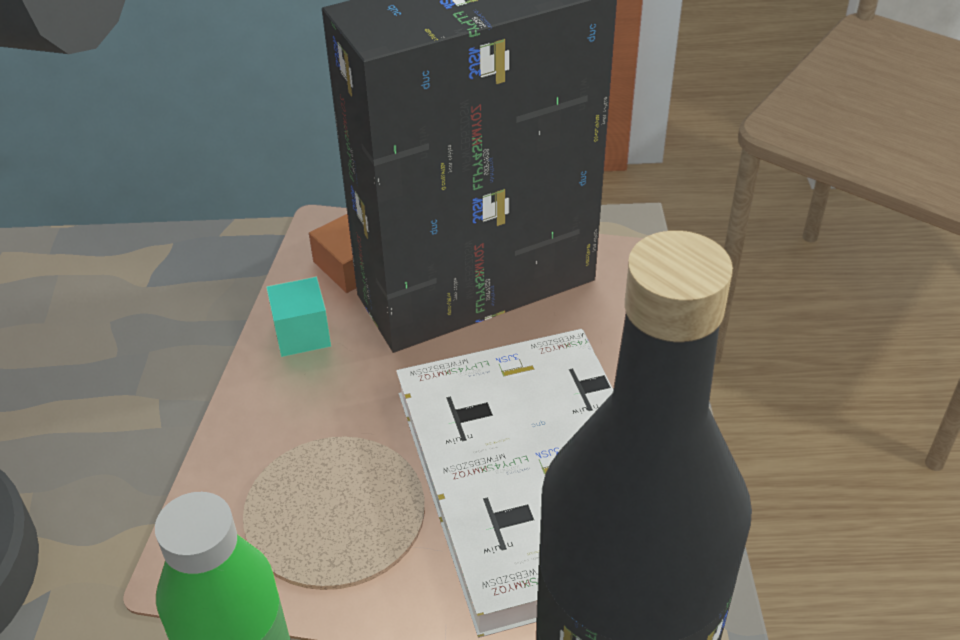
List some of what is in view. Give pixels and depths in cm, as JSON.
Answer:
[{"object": "box", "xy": [469, 153], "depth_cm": 64.4}, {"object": "bottle", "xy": [213, 576], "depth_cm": 45.4}]

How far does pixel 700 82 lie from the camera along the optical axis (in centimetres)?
249.3

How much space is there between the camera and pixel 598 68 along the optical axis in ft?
2.124

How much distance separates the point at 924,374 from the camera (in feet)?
6.154

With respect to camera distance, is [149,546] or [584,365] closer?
[149,546]

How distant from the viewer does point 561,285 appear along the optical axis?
75.6 cm

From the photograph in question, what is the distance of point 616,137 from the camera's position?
7.255 feet

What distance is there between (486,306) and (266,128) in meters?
0.517

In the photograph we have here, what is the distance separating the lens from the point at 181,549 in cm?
44.0

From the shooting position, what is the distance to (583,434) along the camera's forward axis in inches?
15.56

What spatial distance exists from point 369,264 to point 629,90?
5.013ft

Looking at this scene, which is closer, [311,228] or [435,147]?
[435,147]

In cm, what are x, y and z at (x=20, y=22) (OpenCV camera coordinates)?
(-18.5, -12.0, 46.0)

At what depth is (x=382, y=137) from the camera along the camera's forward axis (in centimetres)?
60.9

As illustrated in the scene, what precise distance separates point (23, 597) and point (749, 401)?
4.638 feet

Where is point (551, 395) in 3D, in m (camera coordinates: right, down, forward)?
(0.042, 0.044, 0.668)

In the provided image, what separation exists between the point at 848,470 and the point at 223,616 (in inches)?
56.85

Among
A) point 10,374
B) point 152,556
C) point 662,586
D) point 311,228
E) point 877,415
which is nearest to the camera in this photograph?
point 662,586
